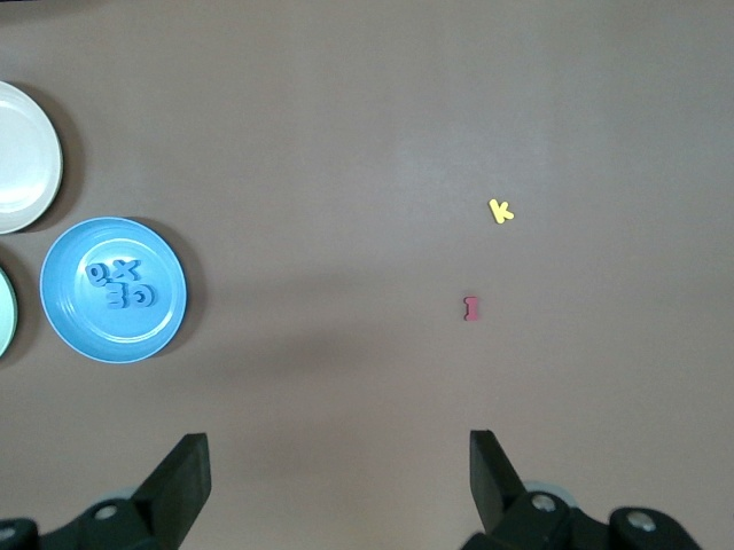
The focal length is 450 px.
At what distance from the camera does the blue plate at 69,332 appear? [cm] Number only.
60.3
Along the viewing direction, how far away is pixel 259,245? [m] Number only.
0.602
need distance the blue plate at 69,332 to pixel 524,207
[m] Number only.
0.640
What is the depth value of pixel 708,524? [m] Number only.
0.629
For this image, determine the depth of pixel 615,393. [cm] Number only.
61.1
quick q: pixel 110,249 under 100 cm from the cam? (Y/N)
Y.
